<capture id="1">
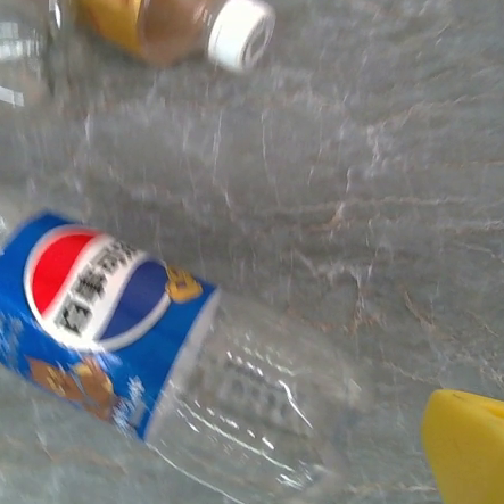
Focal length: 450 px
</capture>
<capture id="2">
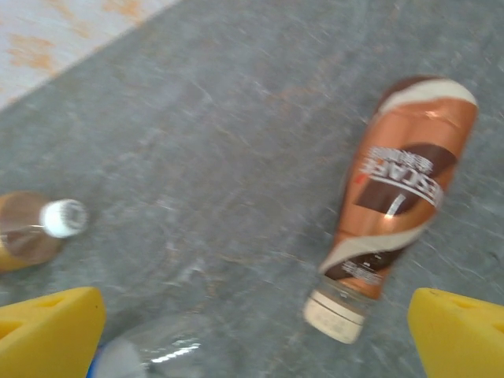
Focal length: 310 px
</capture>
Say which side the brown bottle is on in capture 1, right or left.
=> left
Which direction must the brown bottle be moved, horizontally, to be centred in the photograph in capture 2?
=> left
